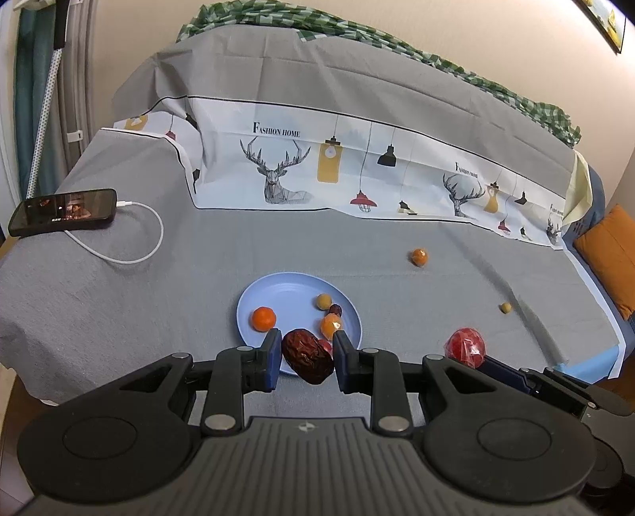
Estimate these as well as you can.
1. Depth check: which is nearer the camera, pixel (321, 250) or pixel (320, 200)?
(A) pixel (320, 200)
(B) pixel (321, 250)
(B)
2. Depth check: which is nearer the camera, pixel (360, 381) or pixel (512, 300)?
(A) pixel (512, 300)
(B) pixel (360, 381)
(B)
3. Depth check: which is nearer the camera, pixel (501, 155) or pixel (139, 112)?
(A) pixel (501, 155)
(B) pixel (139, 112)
(B)
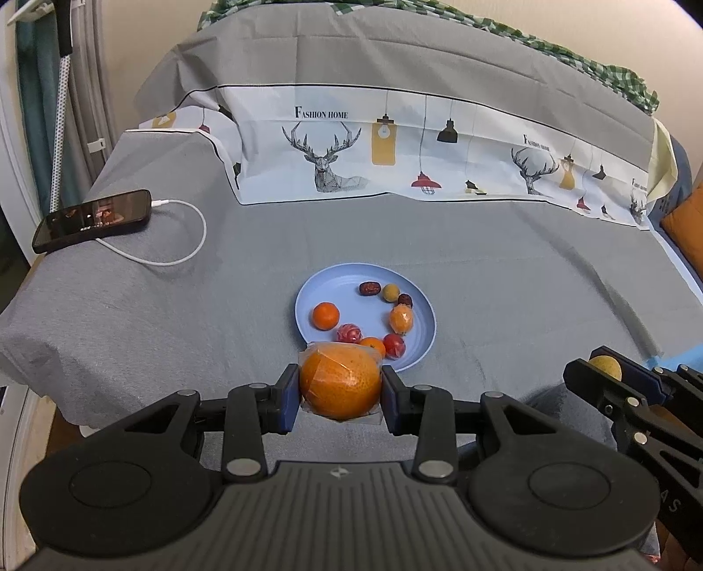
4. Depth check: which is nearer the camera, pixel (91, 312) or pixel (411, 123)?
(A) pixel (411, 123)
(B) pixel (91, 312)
(B)
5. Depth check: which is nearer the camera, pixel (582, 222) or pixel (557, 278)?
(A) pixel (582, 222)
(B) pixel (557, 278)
(B)
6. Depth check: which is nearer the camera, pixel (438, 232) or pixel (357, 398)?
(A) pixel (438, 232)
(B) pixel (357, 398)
(B)
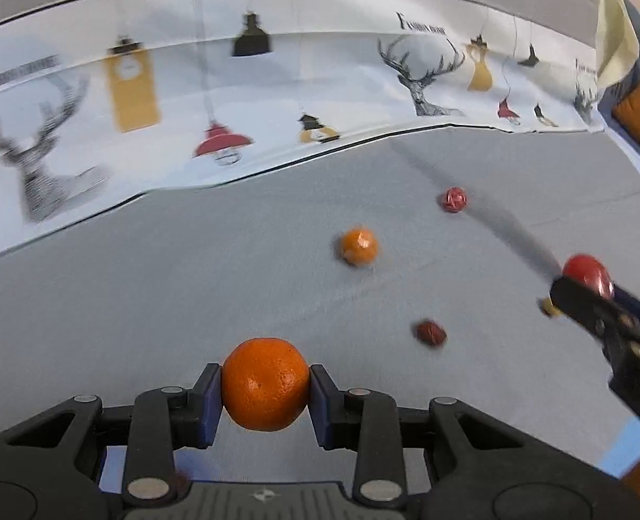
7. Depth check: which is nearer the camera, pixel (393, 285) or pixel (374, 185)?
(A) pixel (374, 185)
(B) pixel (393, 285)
(B)
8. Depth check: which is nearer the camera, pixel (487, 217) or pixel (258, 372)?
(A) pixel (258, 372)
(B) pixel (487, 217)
(A)
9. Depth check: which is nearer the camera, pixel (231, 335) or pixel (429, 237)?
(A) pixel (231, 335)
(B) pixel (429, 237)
(A)
